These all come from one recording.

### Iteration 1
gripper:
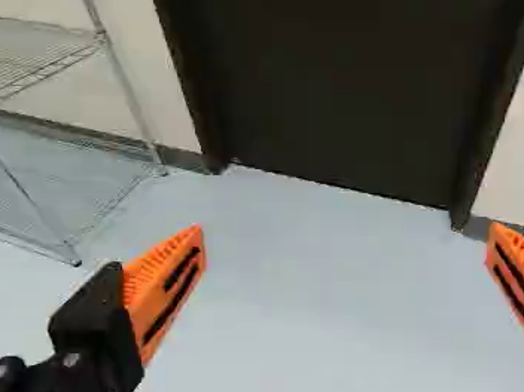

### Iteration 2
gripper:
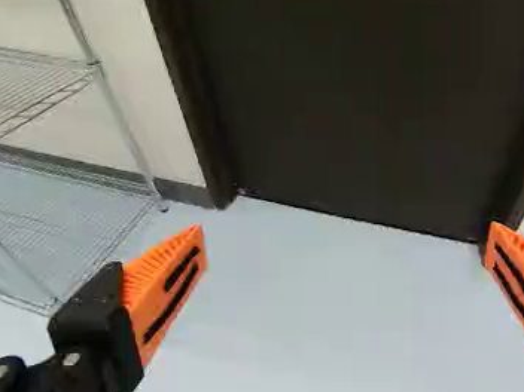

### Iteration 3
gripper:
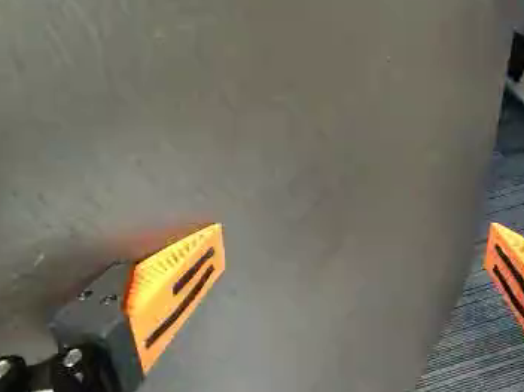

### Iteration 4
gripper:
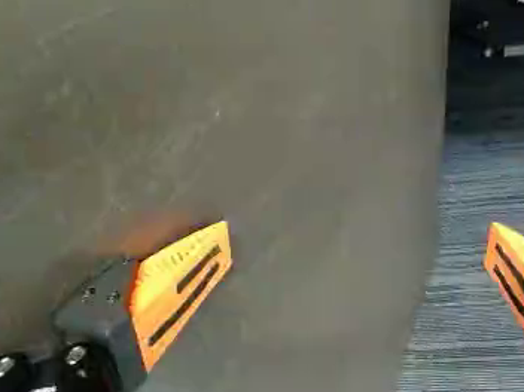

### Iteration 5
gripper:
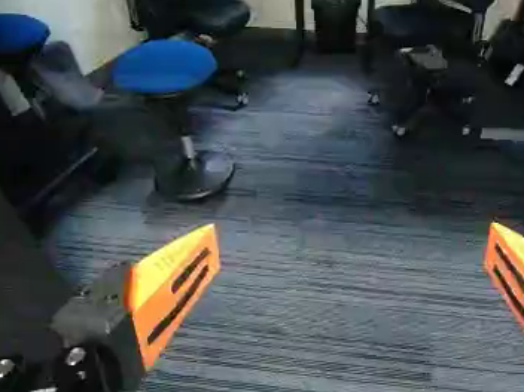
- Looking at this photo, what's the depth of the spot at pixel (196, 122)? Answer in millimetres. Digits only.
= 2011
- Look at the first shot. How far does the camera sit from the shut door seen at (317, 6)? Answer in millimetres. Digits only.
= 892
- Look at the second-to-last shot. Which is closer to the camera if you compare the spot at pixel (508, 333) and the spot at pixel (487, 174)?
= spot at pixel (508, 333)
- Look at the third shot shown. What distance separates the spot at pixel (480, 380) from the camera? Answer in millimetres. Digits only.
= 821
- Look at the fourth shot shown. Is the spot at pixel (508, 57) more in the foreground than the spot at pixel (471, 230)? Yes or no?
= No.
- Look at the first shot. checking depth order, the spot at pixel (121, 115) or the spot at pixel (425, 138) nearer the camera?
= spot at pixel (425, 138)
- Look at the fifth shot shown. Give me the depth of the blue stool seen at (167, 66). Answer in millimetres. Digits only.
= 1211
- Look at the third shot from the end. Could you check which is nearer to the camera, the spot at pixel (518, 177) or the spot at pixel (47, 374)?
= spot at pixel (47, 374)
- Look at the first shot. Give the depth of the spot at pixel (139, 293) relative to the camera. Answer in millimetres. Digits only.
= 144
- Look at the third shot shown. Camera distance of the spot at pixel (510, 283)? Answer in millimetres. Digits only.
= 142
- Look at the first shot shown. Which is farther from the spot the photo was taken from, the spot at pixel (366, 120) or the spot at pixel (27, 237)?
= spot at pixel (27, 237)
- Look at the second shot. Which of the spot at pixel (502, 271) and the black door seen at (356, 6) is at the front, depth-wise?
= spot at pixel (502, 271)
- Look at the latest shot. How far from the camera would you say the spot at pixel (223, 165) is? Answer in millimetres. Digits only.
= 1573
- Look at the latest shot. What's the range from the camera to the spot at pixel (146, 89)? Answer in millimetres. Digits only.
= 1160
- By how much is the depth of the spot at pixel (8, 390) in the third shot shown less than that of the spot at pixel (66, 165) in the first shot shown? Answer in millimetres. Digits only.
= 1497
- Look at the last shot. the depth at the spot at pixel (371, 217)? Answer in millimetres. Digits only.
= 1350
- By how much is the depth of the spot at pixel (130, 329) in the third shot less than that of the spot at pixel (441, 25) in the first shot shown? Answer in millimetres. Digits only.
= 628
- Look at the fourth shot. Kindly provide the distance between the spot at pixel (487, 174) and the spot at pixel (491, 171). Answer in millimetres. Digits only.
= 24
